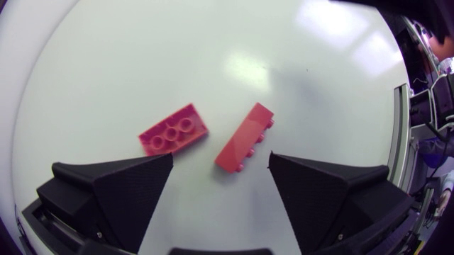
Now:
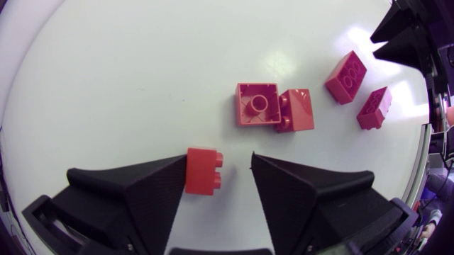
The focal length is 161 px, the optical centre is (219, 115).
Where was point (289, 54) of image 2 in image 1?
[127, 126]
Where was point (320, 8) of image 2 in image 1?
[170, 39]
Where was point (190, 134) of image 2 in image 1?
hidden
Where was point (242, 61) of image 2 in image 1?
[100, 147]
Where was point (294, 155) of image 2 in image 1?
hidden
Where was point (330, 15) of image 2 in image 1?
[183, 40]
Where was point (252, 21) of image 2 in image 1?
[103, 105]
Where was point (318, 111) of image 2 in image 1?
hidden
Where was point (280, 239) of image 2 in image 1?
on the gripper
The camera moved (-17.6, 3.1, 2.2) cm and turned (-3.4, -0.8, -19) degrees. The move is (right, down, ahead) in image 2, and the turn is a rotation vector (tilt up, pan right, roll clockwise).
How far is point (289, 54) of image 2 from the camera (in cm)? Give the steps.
Same point in image 1: (127, 126)
Lens distortion: too large to triangulate
Estimated depth ≈ 14.8 cm
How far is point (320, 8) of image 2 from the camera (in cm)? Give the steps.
Same point in image 1: (170, 39)
Lens distortion: too large to triangulate
Estimated depth ≈ 16.5 cm
